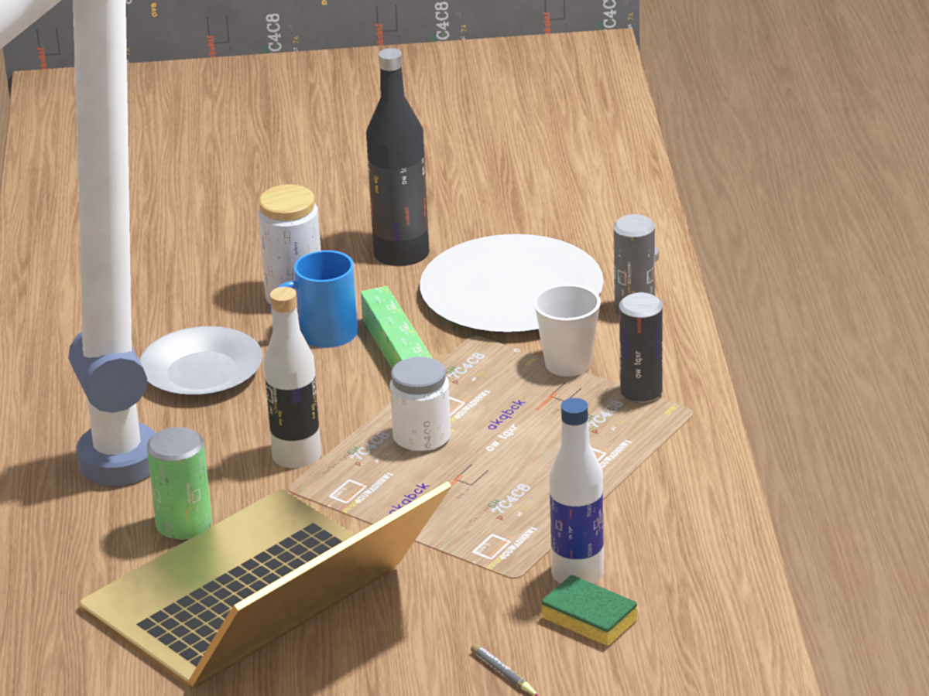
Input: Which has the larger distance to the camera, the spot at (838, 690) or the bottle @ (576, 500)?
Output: The spot at (838, 690)
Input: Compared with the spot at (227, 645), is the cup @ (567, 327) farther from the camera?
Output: Yes
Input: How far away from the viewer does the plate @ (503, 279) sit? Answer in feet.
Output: 12.7 feet
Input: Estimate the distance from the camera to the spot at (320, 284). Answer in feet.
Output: 12.2 feet
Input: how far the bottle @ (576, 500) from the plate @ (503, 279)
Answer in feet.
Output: 2.2 feet
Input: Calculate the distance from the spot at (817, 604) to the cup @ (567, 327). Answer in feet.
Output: 3.0 feet
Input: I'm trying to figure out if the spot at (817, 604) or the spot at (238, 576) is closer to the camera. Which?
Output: The spot at (238, 576)
